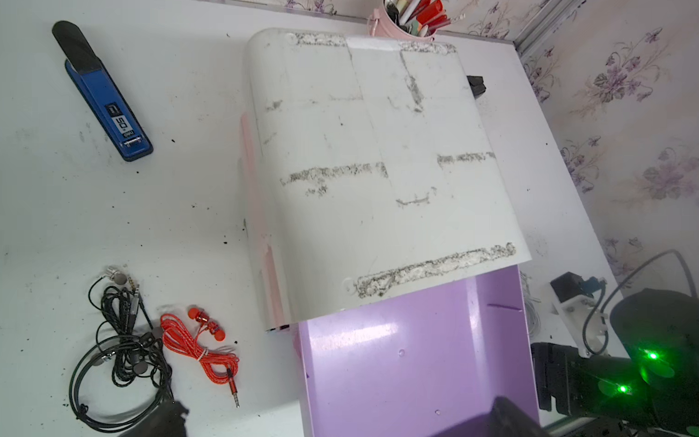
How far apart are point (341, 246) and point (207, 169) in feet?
0.988

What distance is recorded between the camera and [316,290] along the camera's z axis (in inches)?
7.02

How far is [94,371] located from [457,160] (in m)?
0.394

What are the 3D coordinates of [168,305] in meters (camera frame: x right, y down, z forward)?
(-0.207, 0.093, 0.341)

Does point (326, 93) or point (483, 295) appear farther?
point (483, 295)

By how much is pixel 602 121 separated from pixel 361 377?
2.517 feet

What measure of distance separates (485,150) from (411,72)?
85 mm

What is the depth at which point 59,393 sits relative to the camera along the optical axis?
282 millimetres

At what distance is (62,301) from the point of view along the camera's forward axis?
1.011 feet

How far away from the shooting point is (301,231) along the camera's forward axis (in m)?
0.187

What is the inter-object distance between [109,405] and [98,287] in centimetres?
11.5

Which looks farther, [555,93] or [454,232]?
[555,93]

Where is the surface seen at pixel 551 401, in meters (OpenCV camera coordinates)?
(0.224, 0.191, 0.345)

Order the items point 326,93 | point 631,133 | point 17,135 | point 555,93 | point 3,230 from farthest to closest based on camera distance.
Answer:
1. point 555,93
2. point 631,133
3. point 17,135
4. point 3,230
5. point 326,93

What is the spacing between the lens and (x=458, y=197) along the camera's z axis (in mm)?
235

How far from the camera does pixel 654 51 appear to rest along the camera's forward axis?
24.53 inches

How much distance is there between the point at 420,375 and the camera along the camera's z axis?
27.1 cm

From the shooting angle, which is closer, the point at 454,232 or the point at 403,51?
the point at 454,232

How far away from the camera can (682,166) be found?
0.594 metres

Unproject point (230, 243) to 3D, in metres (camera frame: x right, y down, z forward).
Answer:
(-0.153, 0.030, 0.389)

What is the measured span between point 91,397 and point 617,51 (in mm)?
1010

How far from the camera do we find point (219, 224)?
392 mm

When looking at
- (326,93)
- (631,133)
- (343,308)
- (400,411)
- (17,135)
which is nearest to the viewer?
(343,308)
